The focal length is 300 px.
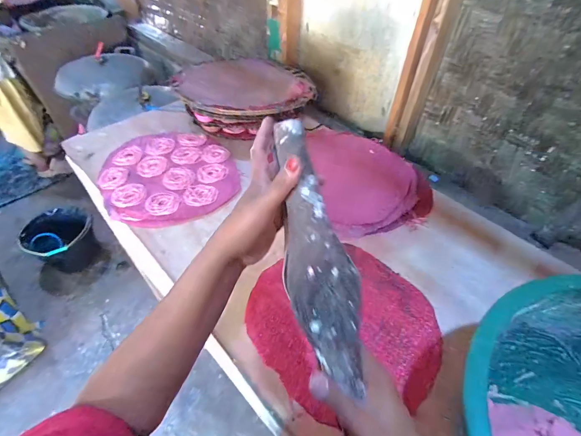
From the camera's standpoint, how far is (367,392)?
0.272 m

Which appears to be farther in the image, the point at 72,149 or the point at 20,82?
the point at 20,82

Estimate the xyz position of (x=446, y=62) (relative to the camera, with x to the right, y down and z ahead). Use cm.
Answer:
(42.0, -41.9, 80.9)

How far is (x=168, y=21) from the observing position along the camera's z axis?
5.829 feet

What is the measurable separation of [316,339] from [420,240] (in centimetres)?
51.5

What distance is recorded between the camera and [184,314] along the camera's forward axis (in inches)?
11.76

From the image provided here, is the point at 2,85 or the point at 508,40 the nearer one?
the point at 508,40

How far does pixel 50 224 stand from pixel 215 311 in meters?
1.731

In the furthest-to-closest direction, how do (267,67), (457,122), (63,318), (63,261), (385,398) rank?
(63,261) > (63,318) > (267,67) > (457,122) > (385,398)

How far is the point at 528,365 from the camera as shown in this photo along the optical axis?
48.9 centimetres

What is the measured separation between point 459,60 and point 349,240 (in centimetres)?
57.2

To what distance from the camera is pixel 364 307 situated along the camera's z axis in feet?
1.867

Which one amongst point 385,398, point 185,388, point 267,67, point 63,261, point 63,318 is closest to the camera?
point 385,398

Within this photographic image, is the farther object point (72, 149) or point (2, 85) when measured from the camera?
point (2, 85)

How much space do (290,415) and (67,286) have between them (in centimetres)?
178.6

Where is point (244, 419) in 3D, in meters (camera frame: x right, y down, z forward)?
(-0.192, 0.843, 1.259)

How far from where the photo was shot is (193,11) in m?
1.535

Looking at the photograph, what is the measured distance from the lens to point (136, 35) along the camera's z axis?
181.6 cm

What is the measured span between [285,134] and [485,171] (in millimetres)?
833

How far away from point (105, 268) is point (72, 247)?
0.660ft

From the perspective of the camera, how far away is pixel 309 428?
44.8 cm

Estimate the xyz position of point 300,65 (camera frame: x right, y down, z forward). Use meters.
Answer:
(0.039, -0.565, 1.113)

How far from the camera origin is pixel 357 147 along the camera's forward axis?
892 millimetres
